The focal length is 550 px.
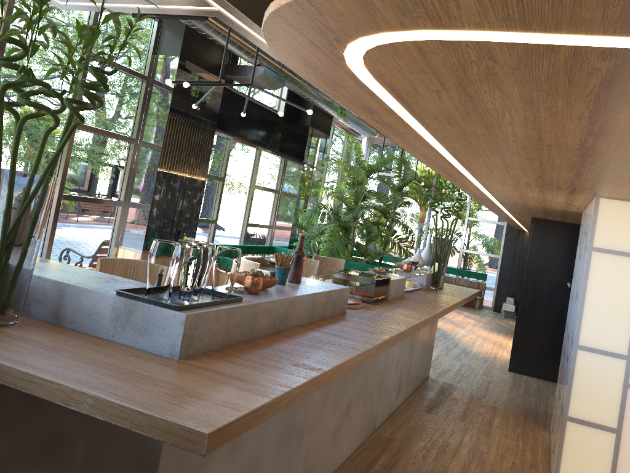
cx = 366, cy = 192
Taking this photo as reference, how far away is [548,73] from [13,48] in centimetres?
187

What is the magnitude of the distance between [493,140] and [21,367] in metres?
1.83

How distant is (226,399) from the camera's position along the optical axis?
4.96 ft

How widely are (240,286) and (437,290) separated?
3.27m

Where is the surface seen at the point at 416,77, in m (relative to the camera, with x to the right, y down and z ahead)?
(0.14, -0.33, 1.56)

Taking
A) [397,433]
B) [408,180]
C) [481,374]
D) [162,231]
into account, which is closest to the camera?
[397,433]

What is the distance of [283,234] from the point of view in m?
10.7

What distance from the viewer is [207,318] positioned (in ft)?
6.24

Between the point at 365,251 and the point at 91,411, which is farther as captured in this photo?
the point at 365,251

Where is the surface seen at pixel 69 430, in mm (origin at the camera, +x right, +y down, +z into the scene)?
(-1030, 825, 1895)

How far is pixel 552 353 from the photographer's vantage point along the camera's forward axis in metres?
6.95

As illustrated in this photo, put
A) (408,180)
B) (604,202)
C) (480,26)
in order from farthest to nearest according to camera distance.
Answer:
(408,180) > (604,202) > (480,26)

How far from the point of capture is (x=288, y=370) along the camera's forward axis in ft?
6.17

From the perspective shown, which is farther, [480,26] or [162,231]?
[162,231]

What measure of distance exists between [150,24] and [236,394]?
6.55 metres

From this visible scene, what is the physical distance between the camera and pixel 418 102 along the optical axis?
1.86 meters

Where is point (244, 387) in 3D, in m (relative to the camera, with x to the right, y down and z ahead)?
(-0.36, 0.58, 1.63)

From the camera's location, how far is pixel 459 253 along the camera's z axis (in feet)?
45.1

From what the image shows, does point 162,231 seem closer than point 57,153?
No

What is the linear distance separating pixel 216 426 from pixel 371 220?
10.4 meters

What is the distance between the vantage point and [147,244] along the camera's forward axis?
6895mm

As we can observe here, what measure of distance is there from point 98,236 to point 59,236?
1.80 ft

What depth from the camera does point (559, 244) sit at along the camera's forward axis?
7061 millimetres
